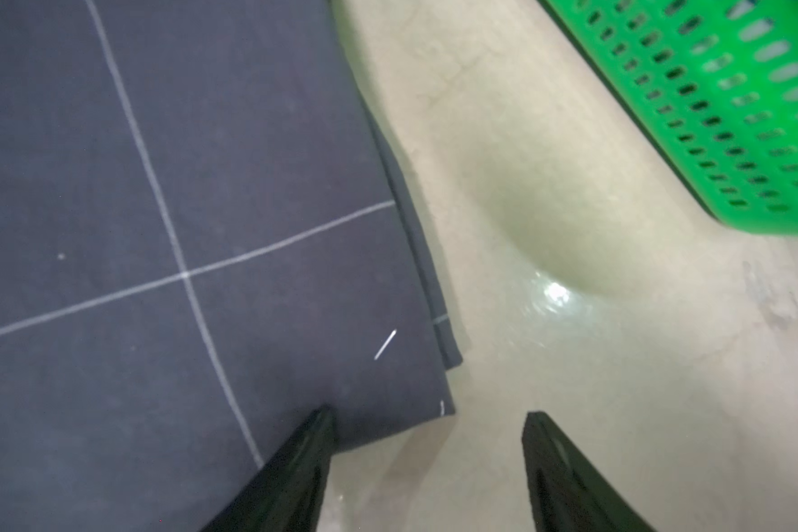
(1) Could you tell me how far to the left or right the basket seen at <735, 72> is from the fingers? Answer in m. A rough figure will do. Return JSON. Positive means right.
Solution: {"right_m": 0.10}
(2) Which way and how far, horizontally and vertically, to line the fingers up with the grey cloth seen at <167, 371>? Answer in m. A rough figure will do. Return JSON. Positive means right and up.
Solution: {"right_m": -0.07, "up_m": 0.02}
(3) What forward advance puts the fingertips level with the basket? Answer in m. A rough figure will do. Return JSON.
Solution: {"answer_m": 0.05}
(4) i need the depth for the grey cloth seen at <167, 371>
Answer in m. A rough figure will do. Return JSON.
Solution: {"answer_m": 0.09}
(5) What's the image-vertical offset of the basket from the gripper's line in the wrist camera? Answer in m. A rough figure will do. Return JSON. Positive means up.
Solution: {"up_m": 0.09}
